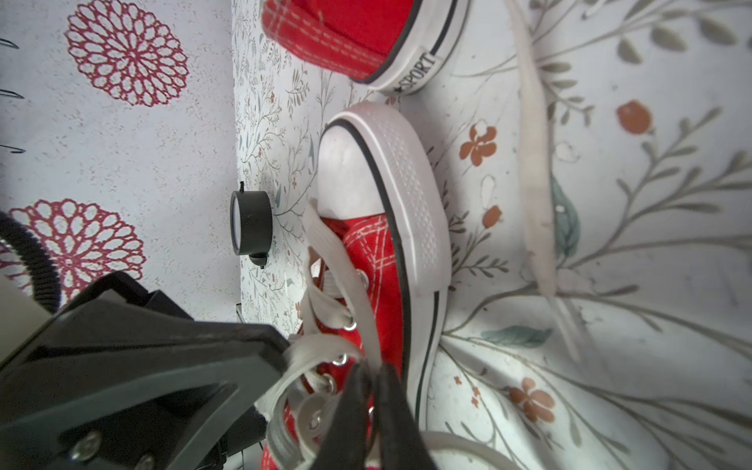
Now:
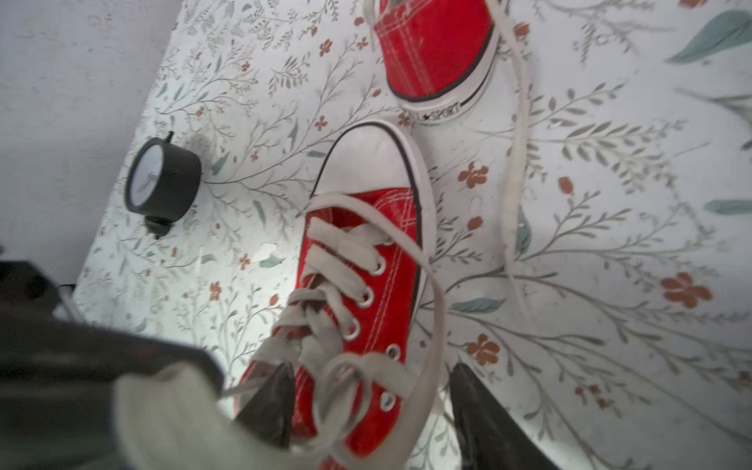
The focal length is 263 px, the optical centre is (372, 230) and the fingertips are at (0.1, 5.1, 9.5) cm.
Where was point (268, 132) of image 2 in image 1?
[297, 157]
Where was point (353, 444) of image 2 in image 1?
out of view
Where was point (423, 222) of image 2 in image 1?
[406, 253]
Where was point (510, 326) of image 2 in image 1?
[565, 372]
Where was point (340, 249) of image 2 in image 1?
[312, 302]
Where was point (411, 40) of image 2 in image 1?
[307, 23]
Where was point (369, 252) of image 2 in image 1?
[332, 308]
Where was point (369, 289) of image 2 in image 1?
[342, 346]
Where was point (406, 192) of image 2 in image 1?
[376, 222]
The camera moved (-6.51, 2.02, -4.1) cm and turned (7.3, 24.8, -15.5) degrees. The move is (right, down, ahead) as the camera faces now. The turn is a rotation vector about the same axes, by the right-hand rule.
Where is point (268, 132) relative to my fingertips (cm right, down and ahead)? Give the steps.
Same point in image 1: (297, 157)
Lens distortion: small
Corrected for the turn = (297, 157) rotated by (-7.3, -24.8, 15.5) degrees = (179, 141)
Disparity in x = 179 − 268 = -89 px
Pixels from centre = 179 − 372 = -193 px
Depth = (focal length × move right − pixels from centre × move ahead) / disparity = (263 × (-6.51) − (-193) × (-4.1)) / (-89) = (-1712.13 − 791.3) / (-89) = -2503.43 / (-89) = 28.1 cm
Right of the camera ≈ -11.1 cm
Down from the camera ≈ -9.7 cm
From the fingertips = (right, down, depth) − fingertips = (-11.1, -9.7, 28.1) − (0.1, 5.1, 9.5) = (-11.2, -14.8, 18.6) cm
Would the fingertips close on that exact spot? no
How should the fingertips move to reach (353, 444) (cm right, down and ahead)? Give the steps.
Same point in image 1: out of view, so can't triangulate
Depth by eye ≈ 10.7 cm
Right of the camera ≈ -0.8 cm
Down from the camera ≈ 8.1 cm
From the fingertips = (right, down, depth) − fingertips = (-0.8, 8.1, 10.7) − (0.1, 5.1, 9.5) = (-0.9, 3.0, 1.2) cm
Would the fingertips close on that exact spot? no
